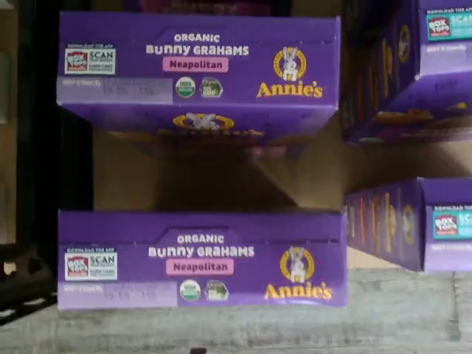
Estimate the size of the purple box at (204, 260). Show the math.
True size ≈ 13.4 cm
Edges: (59, 260), (345, 260)
Size in pixels = 345 - 59 = 286 px
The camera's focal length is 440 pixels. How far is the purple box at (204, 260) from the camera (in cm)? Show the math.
Depth = focal length · true size / size in pixels = 440 · 13.4 / 286 = 20.6 cm
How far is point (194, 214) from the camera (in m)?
0.210
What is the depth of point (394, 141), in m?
0.384
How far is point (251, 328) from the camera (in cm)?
47.2
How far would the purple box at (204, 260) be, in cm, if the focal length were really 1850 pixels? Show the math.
Depth = focal length · true size / size in pixels = 1850 · 13.4 / 286 = 86.7 cm
